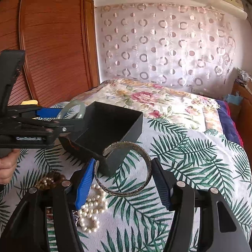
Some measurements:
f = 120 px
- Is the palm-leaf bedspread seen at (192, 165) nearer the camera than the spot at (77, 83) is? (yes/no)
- Yes.
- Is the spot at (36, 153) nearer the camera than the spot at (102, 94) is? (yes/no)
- Yes.
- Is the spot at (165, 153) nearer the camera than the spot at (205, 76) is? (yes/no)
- Yes.
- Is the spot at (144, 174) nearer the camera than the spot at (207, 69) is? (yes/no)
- Yes.
